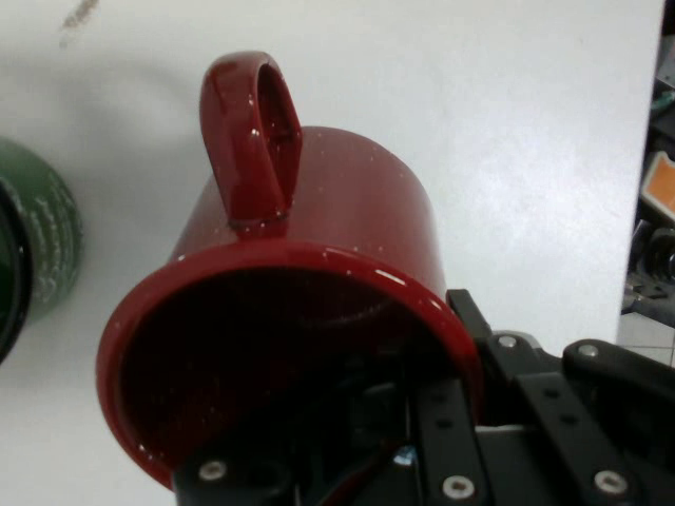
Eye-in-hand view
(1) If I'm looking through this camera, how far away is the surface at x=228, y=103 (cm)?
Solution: Approximately 13.3 cm.
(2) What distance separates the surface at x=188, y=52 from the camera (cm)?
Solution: Approximately 27.6 cm.
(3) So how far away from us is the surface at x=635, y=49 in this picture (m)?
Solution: Approximately 0.294 m.
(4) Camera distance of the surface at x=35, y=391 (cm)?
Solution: Approximately 29.7 cm.
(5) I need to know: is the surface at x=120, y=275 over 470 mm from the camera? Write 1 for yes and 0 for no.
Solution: 0
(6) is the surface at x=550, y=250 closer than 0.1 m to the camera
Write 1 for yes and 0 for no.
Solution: 0
